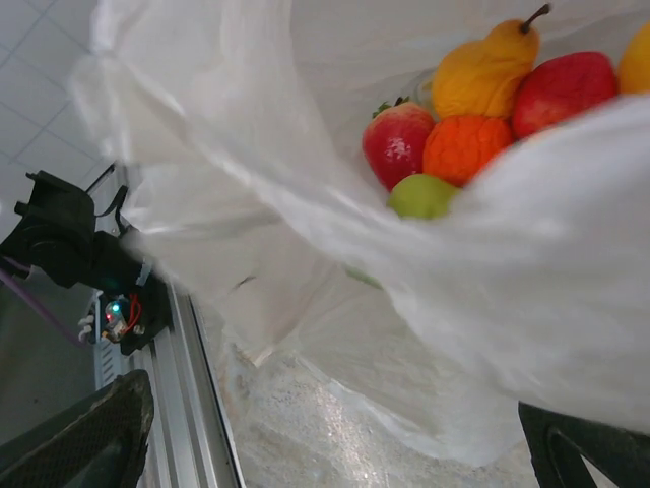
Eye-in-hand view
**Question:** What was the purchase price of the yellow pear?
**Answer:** The photo cannot show its price.

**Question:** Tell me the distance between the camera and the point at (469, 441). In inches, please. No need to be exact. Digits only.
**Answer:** 9

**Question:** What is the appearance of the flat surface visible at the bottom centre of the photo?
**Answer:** Glossy, speckled and pale grey.

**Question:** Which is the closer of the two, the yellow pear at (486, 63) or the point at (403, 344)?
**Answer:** yellow pear at (486, 63)

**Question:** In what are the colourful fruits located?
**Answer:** The colourful fruits are in a translucent white plastic bag.

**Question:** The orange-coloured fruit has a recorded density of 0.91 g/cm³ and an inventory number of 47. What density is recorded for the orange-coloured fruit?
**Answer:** 0.91 g/cm³.

